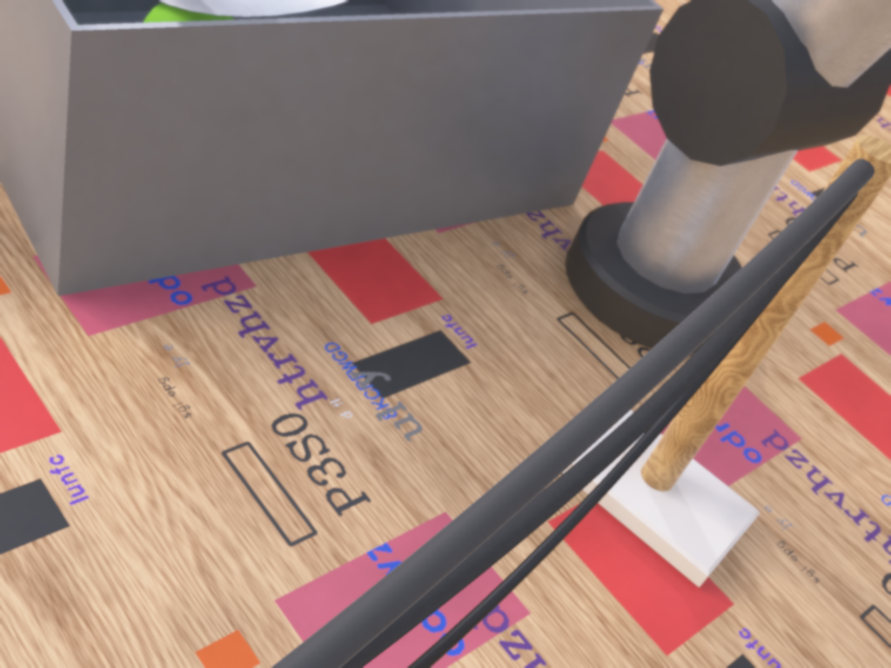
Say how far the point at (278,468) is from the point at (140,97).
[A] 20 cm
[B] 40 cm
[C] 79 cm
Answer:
[A] 20 cm
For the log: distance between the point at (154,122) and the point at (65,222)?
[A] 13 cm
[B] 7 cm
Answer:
[B] 7 cm
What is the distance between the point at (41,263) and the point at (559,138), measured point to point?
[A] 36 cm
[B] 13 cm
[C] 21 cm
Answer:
[A] 36 cm
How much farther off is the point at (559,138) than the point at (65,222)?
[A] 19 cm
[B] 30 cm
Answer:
[A] 19 cm
